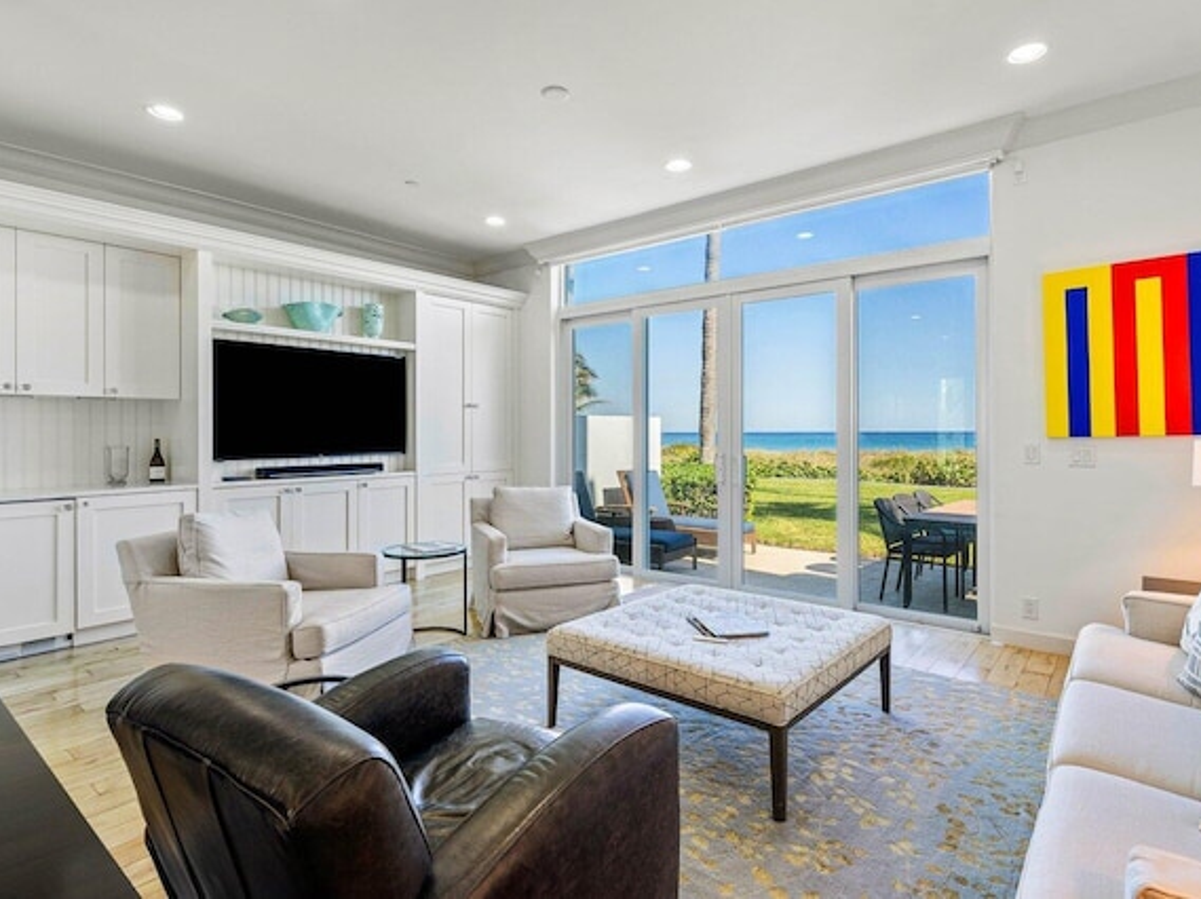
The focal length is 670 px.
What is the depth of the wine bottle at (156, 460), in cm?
422.3
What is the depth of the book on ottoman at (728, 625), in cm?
265.6
